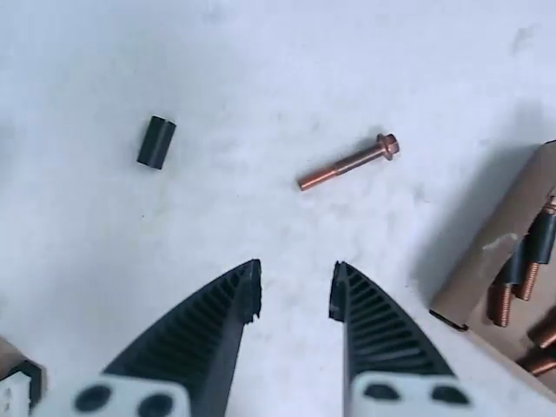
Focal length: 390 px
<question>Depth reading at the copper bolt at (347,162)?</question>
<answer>26.5 cm</answer>
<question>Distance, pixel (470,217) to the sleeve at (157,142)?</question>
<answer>22.1 cm</answer>
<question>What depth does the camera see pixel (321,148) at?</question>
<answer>27.5 cm</answer>
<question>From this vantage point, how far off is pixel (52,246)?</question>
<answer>27.4 cm</answer>
